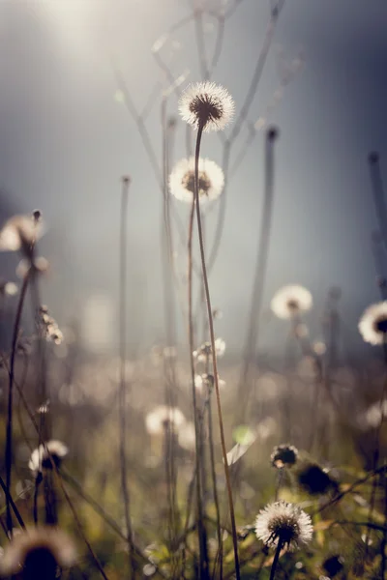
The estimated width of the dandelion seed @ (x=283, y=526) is 33mm.
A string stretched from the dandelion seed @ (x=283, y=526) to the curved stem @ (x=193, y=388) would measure 94mm.
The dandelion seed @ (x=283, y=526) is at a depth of 373mm.
